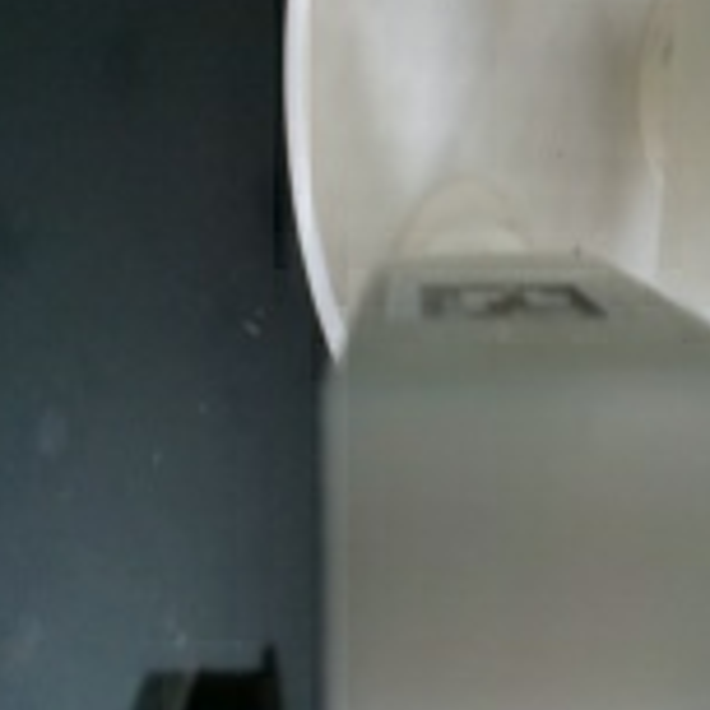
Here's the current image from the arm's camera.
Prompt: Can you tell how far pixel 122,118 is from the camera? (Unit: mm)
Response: About 156 mm from the camera.

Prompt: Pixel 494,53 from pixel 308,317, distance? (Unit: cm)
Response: Approximately 5 cm.

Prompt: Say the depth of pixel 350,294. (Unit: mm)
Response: The depth is 143 mm.

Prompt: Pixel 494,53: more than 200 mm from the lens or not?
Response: no

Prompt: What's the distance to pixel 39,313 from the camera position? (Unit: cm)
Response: Roughly 16 cm.

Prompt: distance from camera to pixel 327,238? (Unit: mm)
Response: Roughly 137 mm from the viewpoint.

